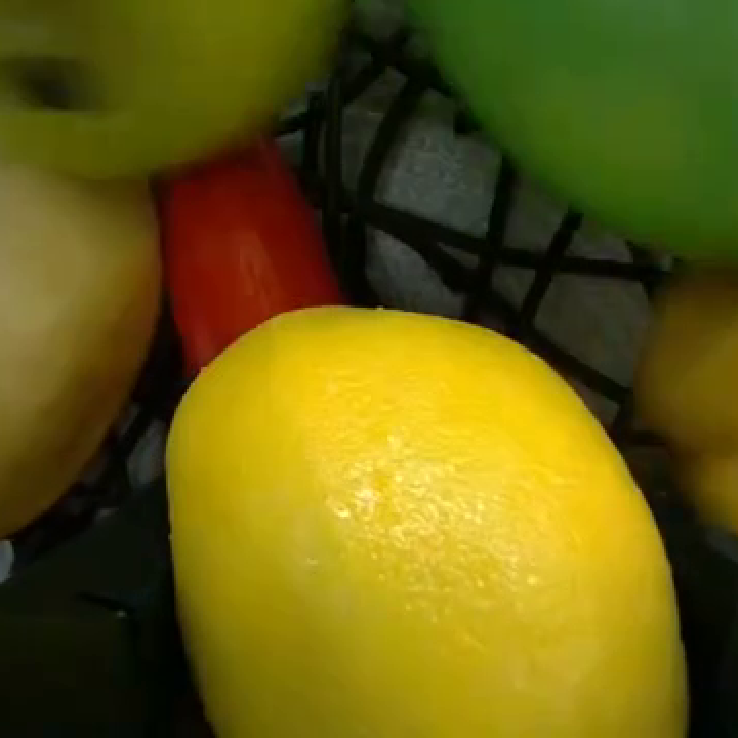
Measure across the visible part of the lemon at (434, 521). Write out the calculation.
Physical size ≈ 5.1 cm
Endpoints: (171, 521), (654, 521)
Size in pixels = 654 − 171 = 483 px
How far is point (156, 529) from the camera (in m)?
0.075
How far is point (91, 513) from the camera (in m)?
0.143
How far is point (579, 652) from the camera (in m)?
0.060
